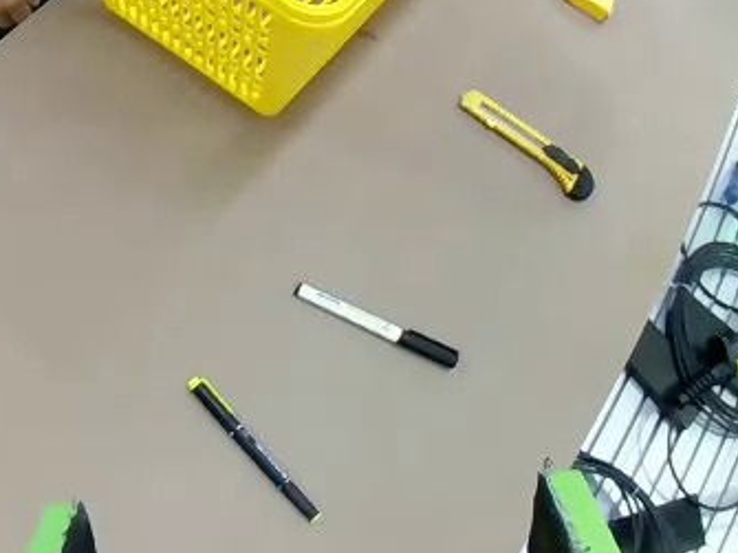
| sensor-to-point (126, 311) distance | 22.3 inches |
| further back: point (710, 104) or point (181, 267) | point (710, 104) |
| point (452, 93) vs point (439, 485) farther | point (452, 93) |
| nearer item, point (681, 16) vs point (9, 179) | point (9, 179) |
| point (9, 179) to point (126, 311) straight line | 5.7 inches |
